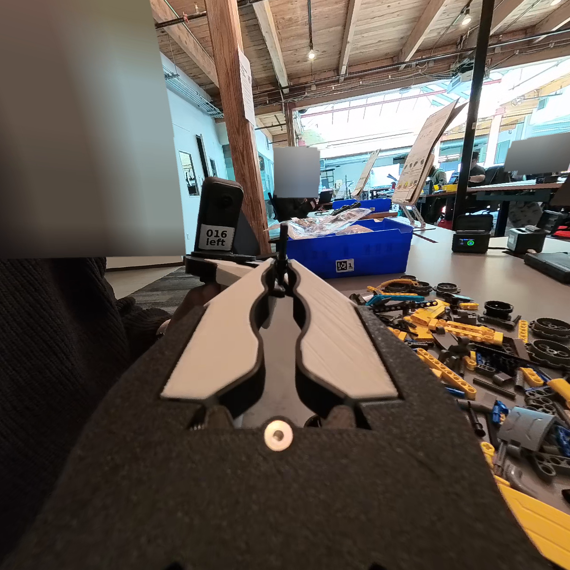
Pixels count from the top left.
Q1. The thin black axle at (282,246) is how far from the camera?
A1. About 0.14 metres

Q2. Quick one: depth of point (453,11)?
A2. About 3.73 metres

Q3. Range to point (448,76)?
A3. About 4.96 metres

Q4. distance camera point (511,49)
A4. About 4.63 metres

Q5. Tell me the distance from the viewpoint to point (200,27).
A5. About 3.63 metres

